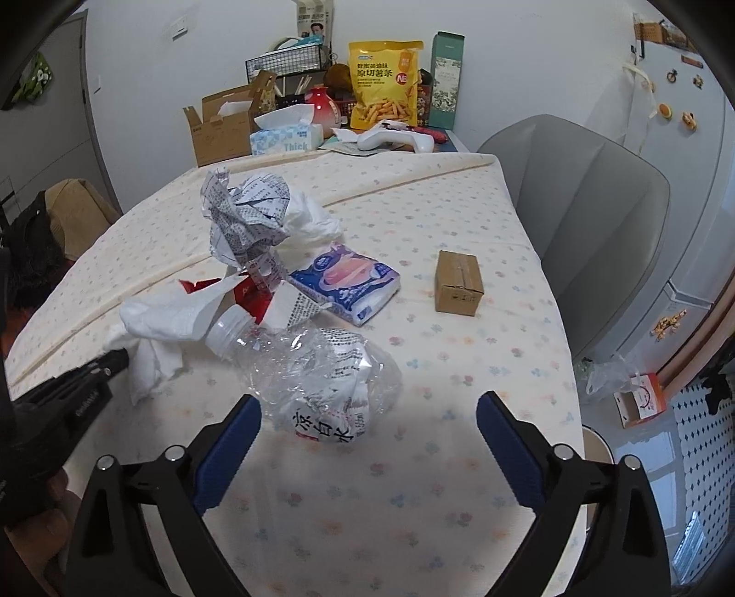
depth at the spot at pixel column 252, row 305 (cm) = 20
farther one between the spot at pixel column 162, row 402 and the spot at pixel column 216, row 475 = spot at pixel column 162, row 402
the blue tissue pack located at column 344, row 280 distance from viewpoint (cm) = 20
depth reading for the small cardboard box located at column 458, row 283 (cm) = 19
